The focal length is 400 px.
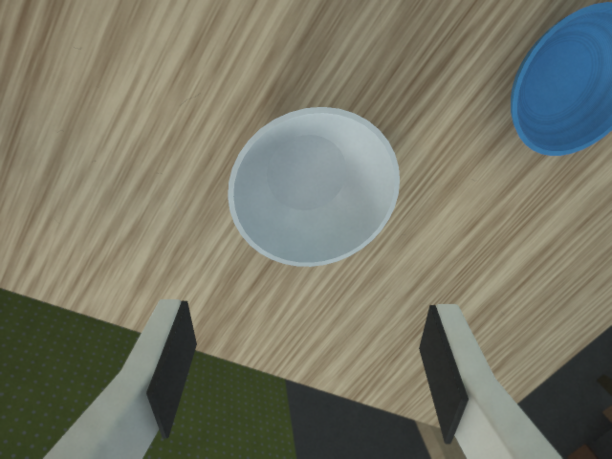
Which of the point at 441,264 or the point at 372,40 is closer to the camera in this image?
the point at 372,40

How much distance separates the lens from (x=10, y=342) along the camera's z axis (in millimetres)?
590

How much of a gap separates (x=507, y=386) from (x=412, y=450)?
6.903 ft

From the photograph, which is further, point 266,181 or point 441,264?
point 441,264

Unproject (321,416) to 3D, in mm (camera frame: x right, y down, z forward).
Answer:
(75, 891, 1907)

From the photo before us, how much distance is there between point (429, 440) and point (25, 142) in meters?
2.031

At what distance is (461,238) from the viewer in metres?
0.304

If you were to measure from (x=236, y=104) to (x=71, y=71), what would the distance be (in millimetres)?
85

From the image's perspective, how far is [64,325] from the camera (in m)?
0.664

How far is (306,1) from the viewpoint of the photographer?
0.208 metres

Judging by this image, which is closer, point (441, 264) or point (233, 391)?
point (441, 264)

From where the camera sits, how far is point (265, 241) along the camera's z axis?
24.4 centimetres

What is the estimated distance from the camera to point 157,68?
212mm

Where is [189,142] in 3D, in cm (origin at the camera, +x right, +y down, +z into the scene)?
(-6.8, -5.1, 23.4)

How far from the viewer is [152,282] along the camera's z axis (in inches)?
10.95

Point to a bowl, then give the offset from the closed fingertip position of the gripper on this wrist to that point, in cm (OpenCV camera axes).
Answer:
[314,186], offset (0.4, -6.2, 11.1)

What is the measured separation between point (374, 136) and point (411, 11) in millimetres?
71

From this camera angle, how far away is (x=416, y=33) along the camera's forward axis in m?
0.225
